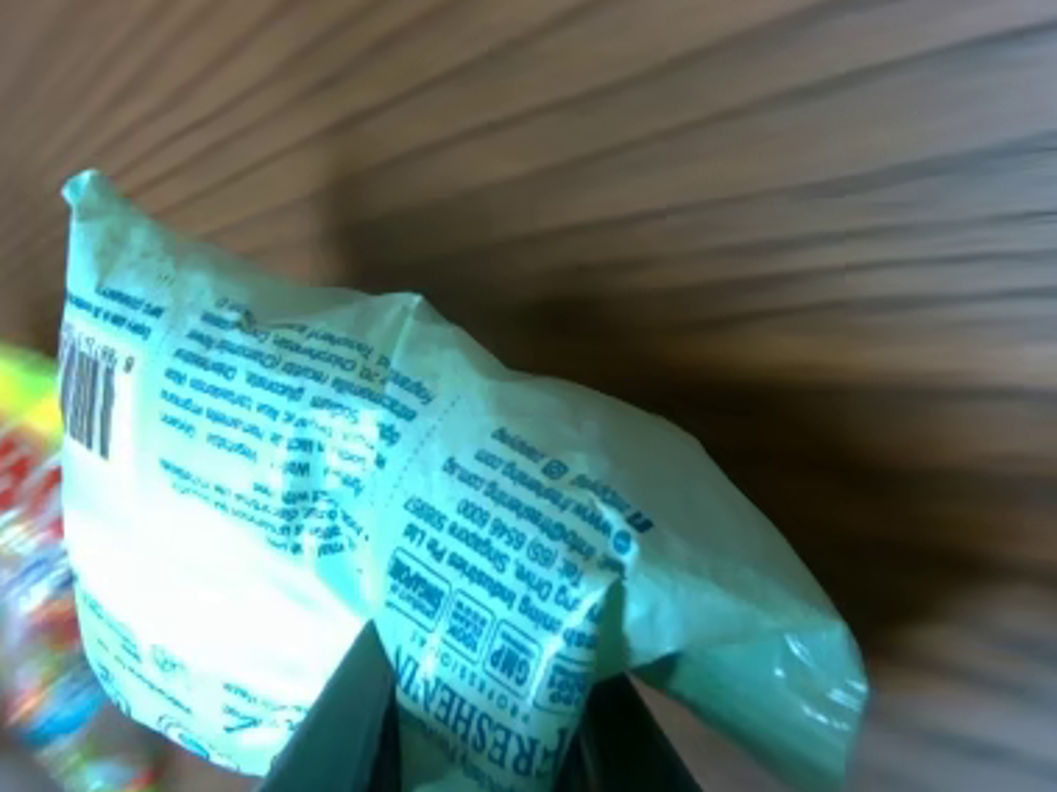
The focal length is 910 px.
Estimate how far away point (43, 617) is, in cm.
25.0
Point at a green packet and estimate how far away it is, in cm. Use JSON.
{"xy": [330, 481], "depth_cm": 9.1}
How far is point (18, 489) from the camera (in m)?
0.24
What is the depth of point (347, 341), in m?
0.10
